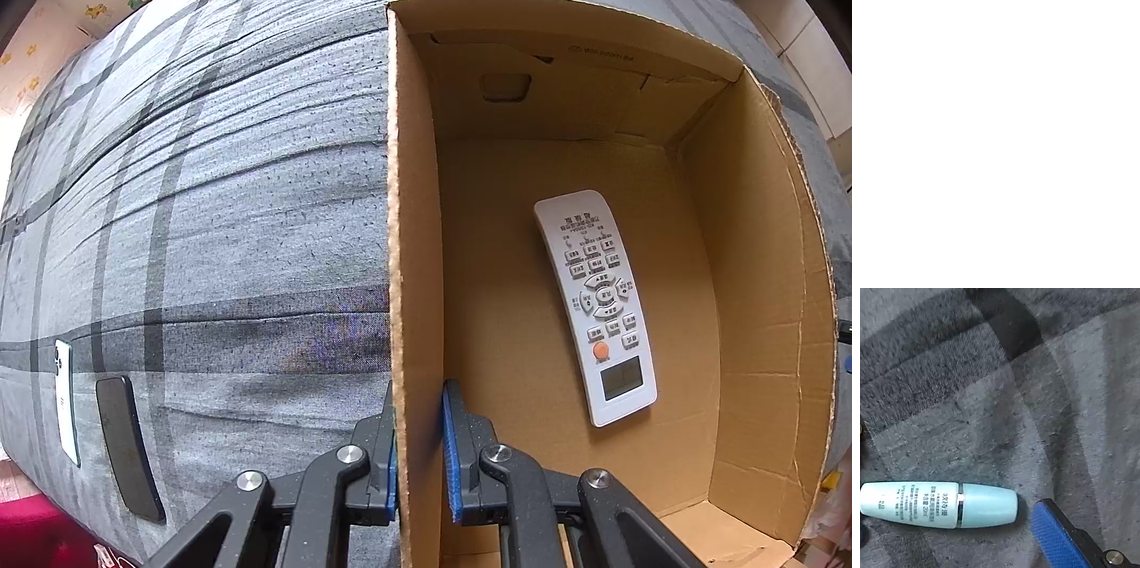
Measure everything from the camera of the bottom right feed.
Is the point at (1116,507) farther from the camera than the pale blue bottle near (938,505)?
yep
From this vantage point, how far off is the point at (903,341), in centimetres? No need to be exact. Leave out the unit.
13
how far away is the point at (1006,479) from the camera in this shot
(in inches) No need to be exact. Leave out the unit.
6
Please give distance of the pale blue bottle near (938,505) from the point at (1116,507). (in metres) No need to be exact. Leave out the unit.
0.13
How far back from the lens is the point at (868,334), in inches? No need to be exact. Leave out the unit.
5
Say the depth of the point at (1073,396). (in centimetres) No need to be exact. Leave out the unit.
16
